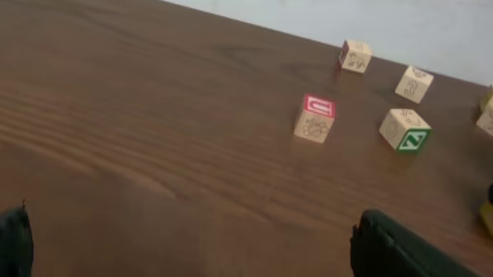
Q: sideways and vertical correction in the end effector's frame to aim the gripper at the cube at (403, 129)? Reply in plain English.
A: In the tool frame, pointing the fingers straight at the cube at (403, 129) calls for a shift of 20.2 centimetres to the right and 15.8 centimetres down.
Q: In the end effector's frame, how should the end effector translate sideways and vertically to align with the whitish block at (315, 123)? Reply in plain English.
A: It's 11.3 centimetres to the right and 14.6 centimetres down in the gripper's frame.
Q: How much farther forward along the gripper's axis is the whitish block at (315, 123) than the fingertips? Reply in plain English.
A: The whitish block at (315, 123) is 27.7 centimetres ahead.
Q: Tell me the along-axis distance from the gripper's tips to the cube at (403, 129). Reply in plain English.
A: 28.4 centimetres along the approach axis.
